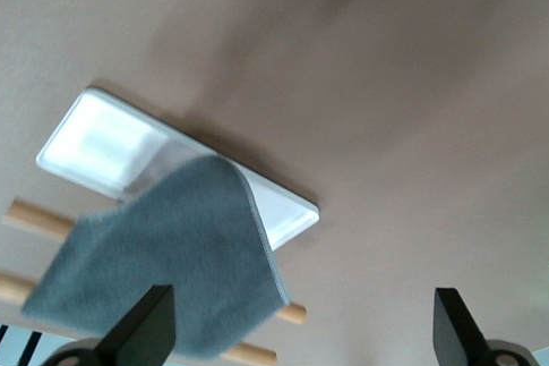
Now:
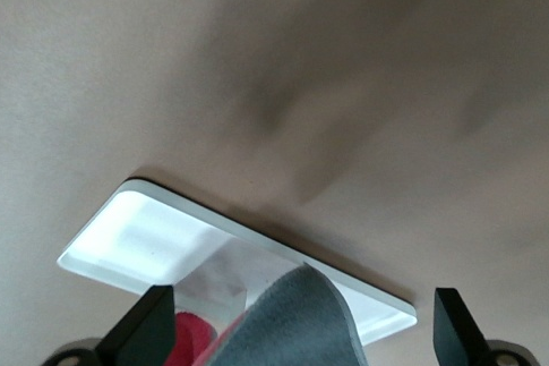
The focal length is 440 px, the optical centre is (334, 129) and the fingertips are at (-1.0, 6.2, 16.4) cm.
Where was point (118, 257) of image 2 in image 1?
[83, 161]
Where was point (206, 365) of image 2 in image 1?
[138, 206]
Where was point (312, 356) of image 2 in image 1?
[221, 214]
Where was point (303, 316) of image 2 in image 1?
[213, 185]
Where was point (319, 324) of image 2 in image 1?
[226, 192]
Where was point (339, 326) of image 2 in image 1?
[241, 196]
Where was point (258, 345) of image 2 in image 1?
[177, 199]
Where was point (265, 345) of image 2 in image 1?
[183, 200]
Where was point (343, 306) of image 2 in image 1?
[245, 184]
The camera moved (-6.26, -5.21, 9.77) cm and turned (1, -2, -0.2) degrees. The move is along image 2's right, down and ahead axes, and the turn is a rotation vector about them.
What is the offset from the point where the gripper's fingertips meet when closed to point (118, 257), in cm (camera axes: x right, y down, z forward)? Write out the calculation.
Match in image 1: (83, 161)
Lens distortion: small
With the camera's turn undone = (83, 161) rotated by (-1, 2, 0.2) degrees = (103, 167)
Parallax in y = 167 - 257 = -90 px
Pixels from centre = 167 - 129 = 38 px
Depth = (focal length × move down - pixels from centre × move ahead) / parallax = (440 × (-5.21) - 38 × 9.77) / (-90) = (-2292.4 - 371.26) / (-90) = -2663.66 / (-90) = 29.6 cm
Right of the camera ≈ -14.7 cm
Down from the camera ≈ 8.7 cm
From the fingertips = (right, down, depth) - fingertips = (-14.7, 8.7, 29.6) - (-1.0, 6.2, 16.4) = (-13.7, 2.5, 13.2) cm
Between the fingers? no
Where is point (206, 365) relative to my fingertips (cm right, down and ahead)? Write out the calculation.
Match in image 1: (138, 206)
Lens distortion: small
With the camera's turn undone = (138, 206) rotated by (-1, 2, 0.2) degrees = (155, 212)
Parallax in y = 212 - 365 = -153 px
Pixels from centre = 212 - 129 = 83 px
Depth = (focal length × move down - pixels from centre × move ahead) / parallax = (440 × (-5.21) - 83 × 9.77) / (-153) = (-2292.4 - 810.91) / (-153) = -3103.31 / (-153) = 20.3 cm
Right of the camera = (x - centre x) × depth / focal length = (206 - 334) × 20.3 / 440 = -5.9 cm
Down from the camera = (y - centre y) × depth / focal length = (365 - 129) × 20.3 / 440 = 10.9 cm
From the fingertips = (right, down, depth) - fingertips = (-5.9, 10.9, 20.3) - (-1.0, 6.2, 16.4) = (-4.9, 4.7, 3.9) cm
Between the fingers? no
